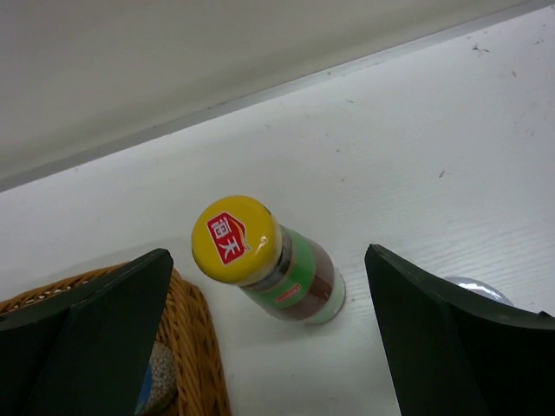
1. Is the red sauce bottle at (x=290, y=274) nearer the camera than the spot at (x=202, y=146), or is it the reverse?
The red sauce bottle at (x=290, y=274).
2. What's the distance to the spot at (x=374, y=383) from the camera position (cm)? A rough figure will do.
26 cm.
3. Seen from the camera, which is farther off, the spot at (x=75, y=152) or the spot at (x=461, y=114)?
The spot at (x=75, y=152).
